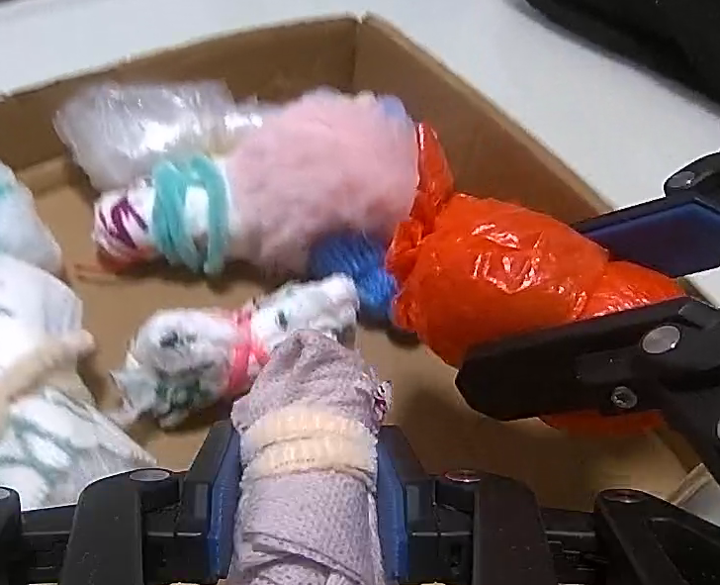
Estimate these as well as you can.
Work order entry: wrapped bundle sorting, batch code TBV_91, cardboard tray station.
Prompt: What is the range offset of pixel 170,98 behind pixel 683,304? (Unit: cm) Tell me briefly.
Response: 13.6 centimeters, approximately.

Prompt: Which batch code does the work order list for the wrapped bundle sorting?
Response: The work order lists batch code TBV_91.

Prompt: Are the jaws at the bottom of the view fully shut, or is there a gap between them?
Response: Partly open, around an object

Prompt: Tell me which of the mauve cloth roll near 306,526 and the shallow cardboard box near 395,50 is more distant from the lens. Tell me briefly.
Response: The shallow cardboard box.

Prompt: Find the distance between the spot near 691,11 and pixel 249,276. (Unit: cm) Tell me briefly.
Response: Somewhere around 29.6 centimeters.

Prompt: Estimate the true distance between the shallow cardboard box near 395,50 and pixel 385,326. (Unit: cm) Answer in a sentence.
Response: It's about 11.4 centimeters.

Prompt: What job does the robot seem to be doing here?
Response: It seems to be picking up or placing wrapped bundles at a cardboard box.

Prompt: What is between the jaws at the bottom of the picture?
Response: A pale mauve cloth roll with cream bands

